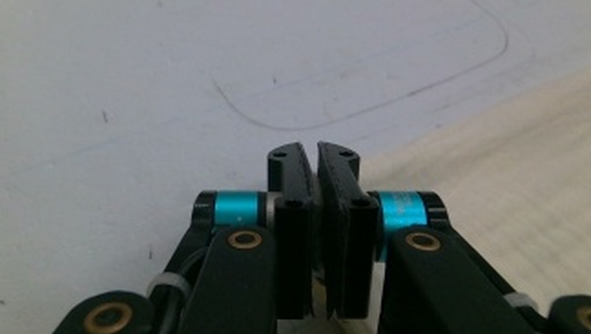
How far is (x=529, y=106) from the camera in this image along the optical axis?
0.550 feet

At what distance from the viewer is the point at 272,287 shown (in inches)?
2.38

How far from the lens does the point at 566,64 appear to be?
0.187 meters

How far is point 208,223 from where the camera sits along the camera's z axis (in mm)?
82

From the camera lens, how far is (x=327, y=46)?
6.93 inches

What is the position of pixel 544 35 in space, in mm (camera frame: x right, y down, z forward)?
(121, -64, 199)

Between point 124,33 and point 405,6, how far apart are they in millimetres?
136

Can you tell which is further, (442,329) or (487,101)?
(487,101)

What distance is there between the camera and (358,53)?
175 millimetres

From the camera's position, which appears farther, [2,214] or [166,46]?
[166,46]

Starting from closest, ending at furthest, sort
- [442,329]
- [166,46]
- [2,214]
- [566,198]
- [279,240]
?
[442,329]
[279,240]
[2,214]
[566,198]
[166,46]

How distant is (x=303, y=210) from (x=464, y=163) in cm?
9.0

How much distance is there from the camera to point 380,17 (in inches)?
7.63

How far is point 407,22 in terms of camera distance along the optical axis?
0.634ft

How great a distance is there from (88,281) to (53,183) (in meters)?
0.037

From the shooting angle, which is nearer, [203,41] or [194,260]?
[194,260]

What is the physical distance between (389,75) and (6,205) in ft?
0.485

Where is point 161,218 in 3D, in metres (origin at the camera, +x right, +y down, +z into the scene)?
(-0.041, 0.016, 0.120)

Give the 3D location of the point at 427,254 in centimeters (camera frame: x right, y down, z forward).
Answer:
(2.2, 1.5, 6.9)

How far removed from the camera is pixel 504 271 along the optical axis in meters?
0.124

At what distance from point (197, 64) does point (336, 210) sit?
4.17 inches

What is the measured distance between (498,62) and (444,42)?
2.5cm

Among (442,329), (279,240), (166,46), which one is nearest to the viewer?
(442,329)
